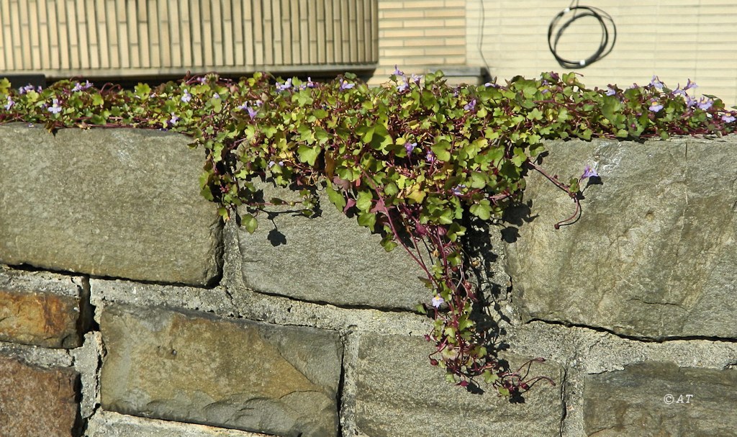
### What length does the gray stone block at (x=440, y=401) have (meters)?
Approximately 0.240 meters

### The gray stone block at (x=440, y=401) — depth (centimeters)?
Approximately 122.7 centimeters

